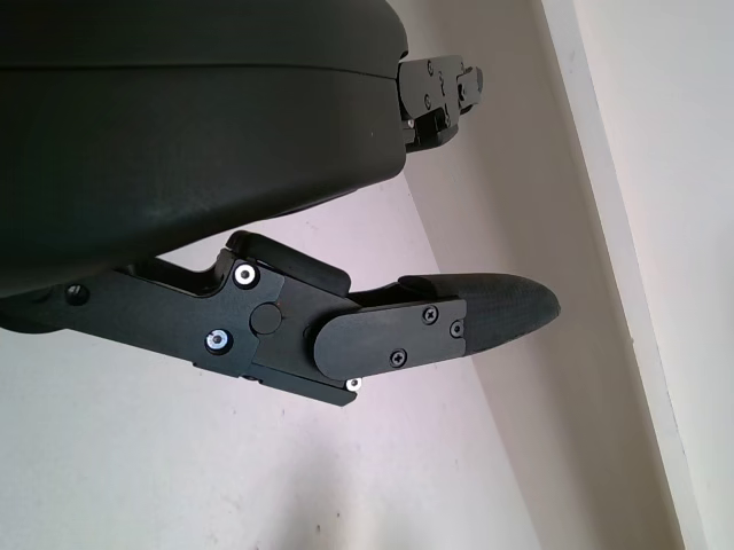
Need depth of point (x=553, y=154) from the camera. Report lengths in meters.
0.425 m

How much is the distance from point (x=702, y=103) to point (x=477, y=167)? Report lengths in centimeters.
20.1 cm

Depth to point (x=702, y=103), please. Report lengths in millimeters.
398 mm

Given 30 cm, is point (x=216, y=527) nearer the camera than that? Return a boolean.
true

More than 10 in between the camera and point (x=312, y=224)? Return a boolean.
true

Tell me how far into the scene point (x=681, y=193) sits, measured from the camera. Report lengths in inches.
16.7 in

